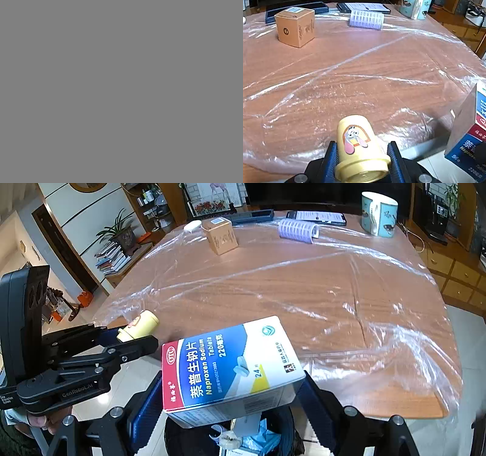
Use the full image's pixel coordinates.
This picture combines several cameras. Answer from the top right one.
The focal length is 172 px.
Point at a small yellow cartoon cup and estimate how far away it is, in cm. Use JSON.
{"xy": [358, 147], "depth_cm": 9.9}
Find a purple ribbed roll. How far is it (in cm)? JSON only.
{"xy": [366, 20], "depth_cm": 33.3}
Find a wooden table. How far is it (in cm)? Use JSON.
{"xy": [313, 91], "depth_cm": 22.0}
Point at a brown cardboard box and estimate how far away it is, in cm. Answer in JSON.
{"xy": [295, 27], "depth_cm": 24.7}
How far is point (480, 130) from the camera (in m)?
0.10
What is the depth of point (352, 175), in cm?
9.1
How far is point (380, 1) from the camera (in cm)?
132.7
